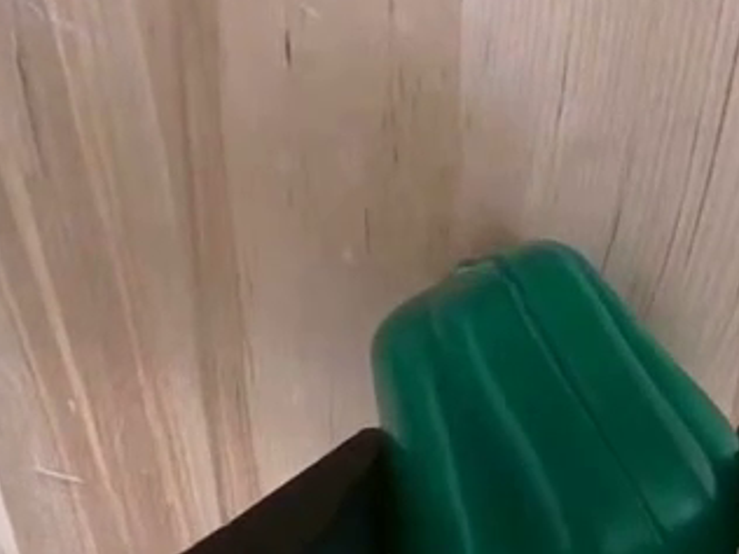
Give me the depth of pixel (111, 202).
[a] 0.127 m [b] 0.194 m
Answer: a
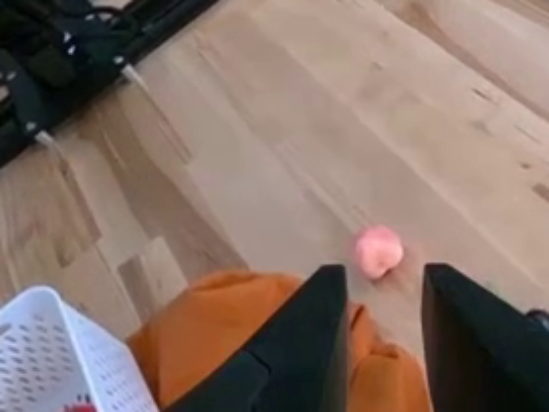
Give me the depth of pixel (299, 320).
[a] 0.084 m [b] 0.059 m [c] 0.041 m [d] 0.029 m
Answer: a
